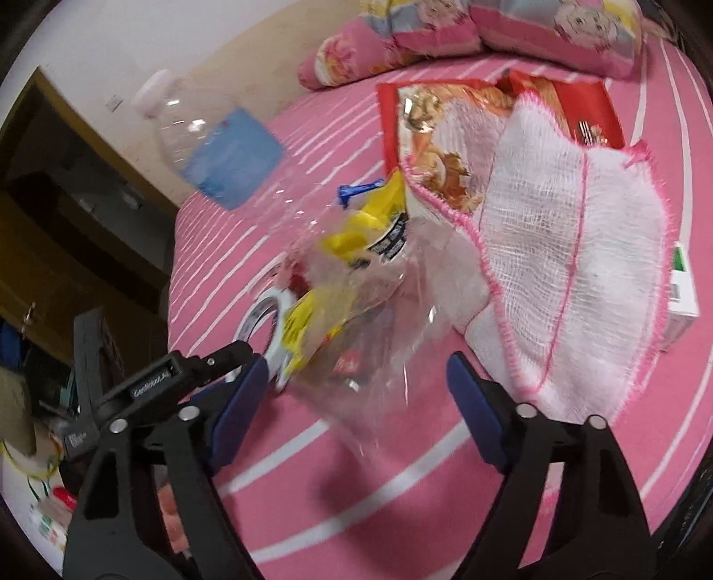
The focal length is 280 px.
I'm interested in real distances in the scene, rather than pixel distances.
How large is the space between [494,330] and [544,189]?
0.071 metres

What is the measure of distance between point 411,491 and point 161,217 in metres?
4.407

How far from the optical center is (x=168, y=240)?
9.953ft

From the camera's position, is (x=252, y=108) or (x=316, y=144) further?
(x=252, y=108)

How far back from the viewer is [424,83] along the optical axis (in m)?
0.183

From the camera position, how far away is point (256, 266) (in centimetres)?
32.5

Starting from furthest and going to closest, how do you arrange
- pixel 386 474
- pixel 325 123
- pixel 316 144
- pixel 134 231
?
1. pixel 134 231
2. pixel 325 123
3. pixel 316 144
4. pixel 386 474

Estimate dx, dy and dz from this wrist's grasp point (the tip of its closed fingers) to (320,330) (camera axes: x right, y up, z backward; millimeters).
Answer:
(-23, 11, -32)

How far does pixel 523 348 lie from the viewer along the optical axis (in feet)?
0.365

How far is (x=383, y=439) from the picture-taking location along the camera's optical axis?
0.474 feet

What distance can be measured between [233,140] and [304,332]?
0.403 ft

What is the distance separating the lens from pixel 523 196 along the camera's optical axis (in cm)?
10.0

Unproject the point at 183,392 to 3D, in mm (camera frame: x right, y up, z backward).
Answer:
(-108, -65, -137)

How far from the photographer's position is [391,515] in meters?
0.114

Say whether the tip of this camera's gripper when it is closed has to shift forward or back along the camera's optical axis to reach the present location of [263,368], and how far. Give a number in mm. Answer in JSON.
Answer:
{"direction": "back", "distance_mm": 22}

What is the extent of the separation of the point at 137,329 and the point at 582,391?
2032 mm

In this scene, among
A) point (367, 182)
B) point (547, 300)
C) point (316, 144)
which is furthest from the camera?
point (316, 144)

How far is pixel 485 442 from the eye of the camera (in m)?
0.075

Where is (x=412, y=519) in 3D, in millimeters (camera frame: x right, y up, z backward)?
(30, -126, -108)

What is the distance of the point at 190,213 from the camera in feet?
2.732

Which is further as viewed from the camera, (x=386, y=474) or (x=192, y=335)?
(x=192, y=335)

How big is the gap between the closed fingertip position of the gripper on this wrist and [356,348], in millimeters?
35

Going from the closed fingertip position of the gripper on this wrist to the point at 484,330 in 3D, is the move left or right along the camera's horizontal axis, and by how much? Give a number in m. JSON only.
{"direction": "right", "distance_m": 0.063}

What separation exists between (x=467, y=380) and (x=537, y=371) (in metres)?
0.045

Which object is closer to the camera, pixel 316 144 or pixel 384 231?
pixel 384 231

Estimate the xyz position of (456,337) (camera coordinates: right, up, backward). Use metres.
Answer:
(0.060, -0.030, -0.157)

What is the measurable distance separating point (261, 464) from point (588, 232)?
0.814ft
